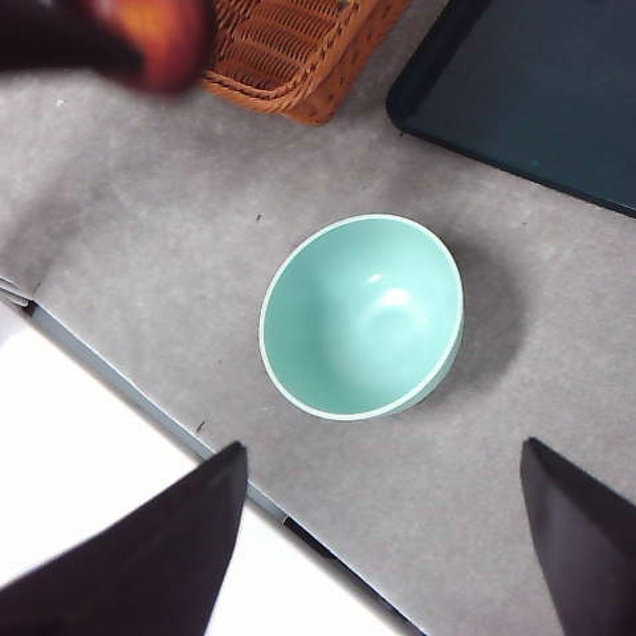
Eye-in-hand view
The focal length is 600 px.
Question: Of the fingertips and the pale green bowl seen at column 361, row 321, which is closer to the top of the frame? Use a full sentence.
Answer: The pale green bowl seen at column 361, row 321 is closer to the top edge than the fingertips.

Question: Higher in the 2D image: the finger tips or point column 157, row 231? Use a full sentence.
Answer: In the 2D image, point column 157, row 231 appears higher than the finger tips.

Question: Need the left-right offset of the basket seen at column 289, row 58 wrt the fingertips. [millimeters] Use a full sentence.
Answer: The lateral move that lines the hand up with the basket seen at column 289, row 58 is 74 millimeters left.

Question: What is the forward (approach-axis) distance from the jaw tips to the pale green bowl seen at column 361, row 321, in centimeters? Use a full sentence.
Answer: The fingertips would draw level with the pale green bowl seen at column 361, row 321 after a forward move of 25.0 centimeters.

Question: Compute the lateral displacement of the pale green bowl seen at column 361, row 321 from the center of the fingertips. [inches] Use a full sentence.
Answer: The lateral move that lines the hand up with the pale green bowl seen at column 361, row 321 is 0.5 inches left.

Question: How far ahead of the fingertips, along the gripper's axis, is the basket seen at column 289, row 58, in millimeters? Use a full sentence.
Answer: For the fingertips to be even with the basket seen at column 289, row 58, the arm must advance 424 millimeters.

